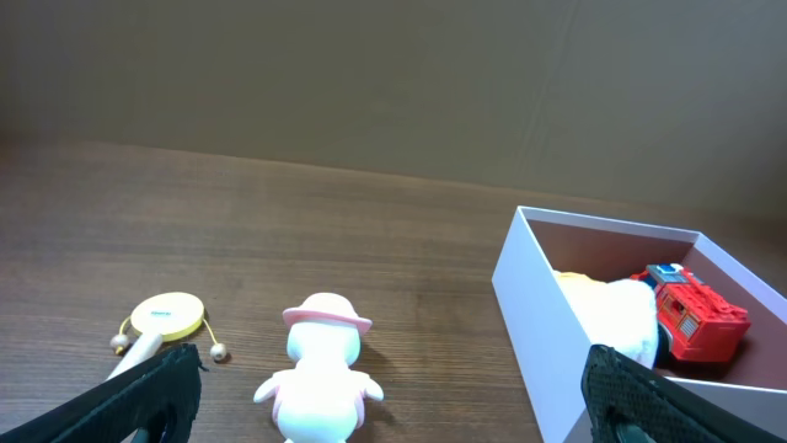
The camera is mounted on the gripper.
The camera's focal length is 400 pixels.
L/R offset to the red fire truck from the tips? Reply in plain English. It comes to 9.6 inches to the right.
